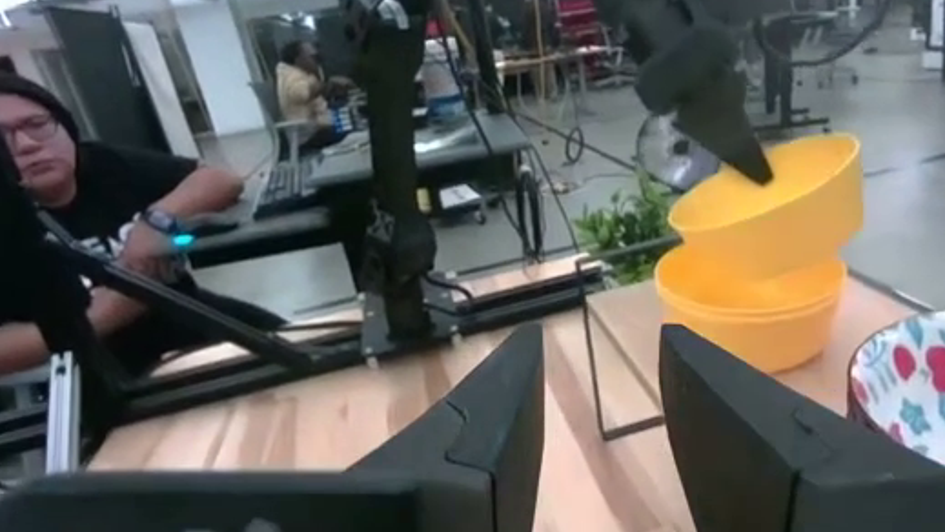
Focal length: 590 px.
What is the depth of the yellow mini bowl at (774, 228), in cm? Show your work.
True size ~ 11.0 cm
Edges: (684, 240), (861, 185)
Apparent size = sqrt((861 - 684)**2 + (240 - 185)**2) = 185 px
Distance = focal length * true size / apparent size = 590 * 11.0 / 185 = 35.1 cm
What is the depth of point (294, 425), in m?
0.641
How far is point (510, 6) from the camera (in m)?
4.419
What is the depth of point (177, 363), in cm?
77.9
